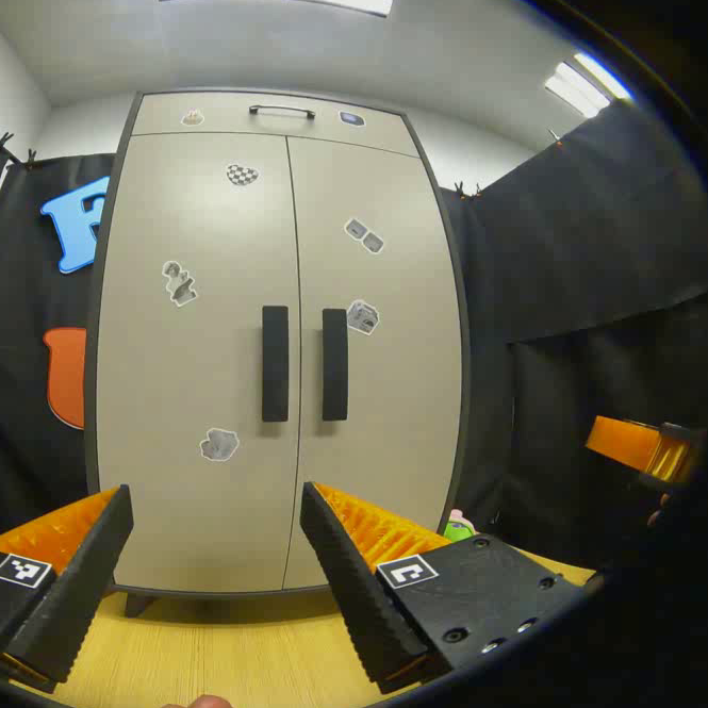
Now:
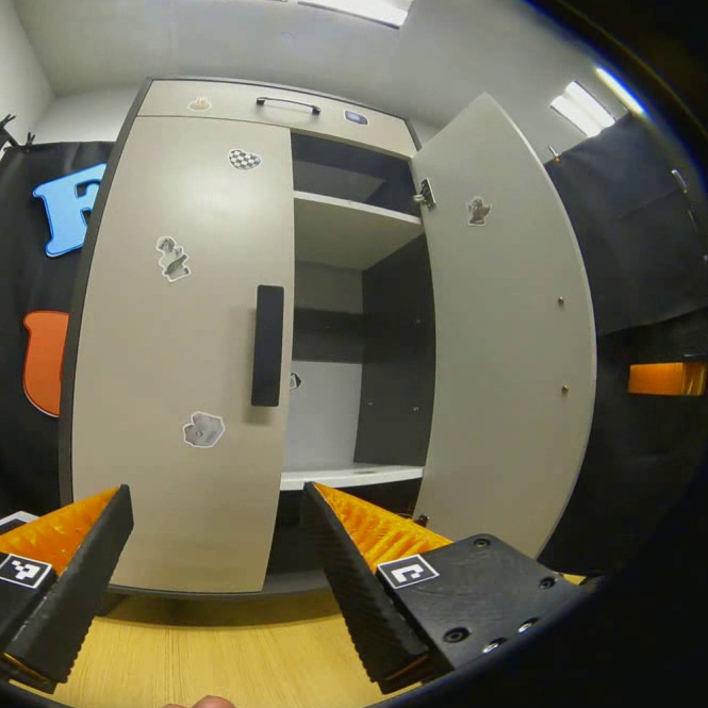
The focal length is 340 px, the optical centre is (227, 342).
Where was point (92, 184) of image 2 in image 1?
[98, 198]
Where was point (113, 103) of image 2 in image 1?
[112, 112]
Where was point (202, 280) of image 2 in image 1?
[209, 302]
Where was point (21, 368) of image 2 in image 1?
[45, 385]
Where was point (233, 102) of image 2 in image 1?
[226, 113]
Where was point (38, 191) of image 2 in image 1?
[46, 208]
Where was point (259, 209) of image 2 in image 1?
[260, 226]
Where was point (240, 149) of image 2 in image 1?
[236, 164]
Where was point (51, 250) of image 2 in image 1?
[64, 267]
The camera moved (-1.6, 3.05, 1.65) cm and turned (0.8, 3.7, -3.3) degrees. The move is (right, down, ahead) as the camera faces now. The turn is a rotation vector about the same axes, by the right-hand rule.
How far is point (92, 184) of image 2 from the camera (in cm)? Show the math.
In image 1: (98, 198)
Lens distortion: too large to triangulate
Estimated depth ~ 87.4 cm
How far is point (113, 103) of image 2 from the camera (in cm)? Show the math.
In image 1: (112, 112)
Lens distortion: too large to triangulate
Estimated depth ~ 121.6 cm
